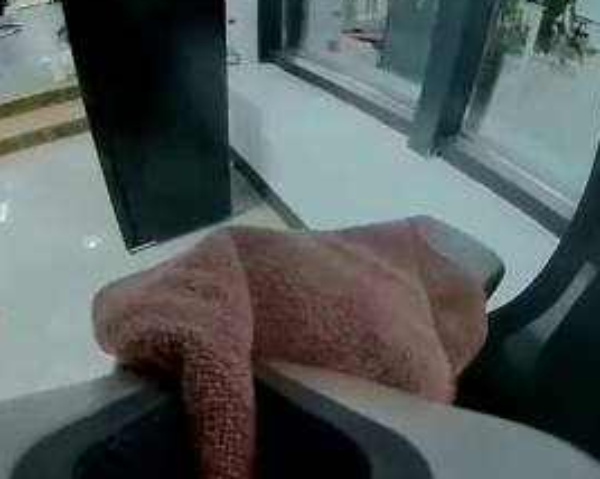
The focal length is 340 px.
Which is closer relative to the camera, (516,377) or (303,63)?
(516,377)

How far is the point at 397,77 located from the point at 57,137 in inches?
68.42

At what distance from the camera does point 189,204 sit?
1.09 meters

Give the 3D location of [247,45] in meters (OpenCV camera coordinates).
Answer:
(-0.216, -0.856, 1.334)

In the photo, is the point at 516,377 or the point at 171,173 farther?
the point at 171,173

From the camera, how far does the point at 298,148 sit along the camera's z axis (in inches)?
39.16

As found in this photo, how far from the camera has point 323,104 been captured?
1.14m

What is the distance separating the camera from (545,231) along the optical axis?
0.71 m

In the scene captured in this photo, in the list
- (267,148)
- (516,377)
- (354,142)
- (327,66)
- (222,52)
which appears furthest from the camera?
(327,66)

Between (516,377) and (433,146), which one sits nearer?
(516,377)

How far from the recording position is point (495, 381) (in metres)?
0.44

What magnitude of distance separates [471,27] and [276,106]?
2.168 feet

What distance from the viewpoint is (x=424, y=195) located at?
31.49 inches

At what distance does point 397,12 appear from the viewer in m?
0.94

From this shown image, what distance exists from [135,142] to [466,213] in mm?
857

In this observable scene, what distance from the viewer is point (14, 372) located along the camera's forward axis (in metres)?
0.73

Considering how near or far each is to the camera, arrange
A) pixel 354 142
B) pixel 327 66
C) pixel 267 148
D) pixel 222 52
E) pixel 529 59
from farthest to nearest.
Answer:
pixel 327 66
pixel 267 148
pixel 354 142
pixel 222 52
pixel 529 59

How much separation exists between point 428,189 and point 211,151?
0.64 metres

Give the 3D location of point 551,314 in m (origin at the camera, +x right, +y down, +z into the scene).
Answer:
(0.308, 0.098, 0.378)

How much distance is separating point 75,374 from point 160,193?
0.58m

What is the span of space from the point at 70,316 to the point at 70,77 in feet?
5.64

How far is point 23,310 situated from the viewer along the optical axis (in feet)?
2.81

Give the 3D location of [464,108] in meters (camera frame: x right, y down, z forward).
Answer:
(0.460, -0.344, 0.857)
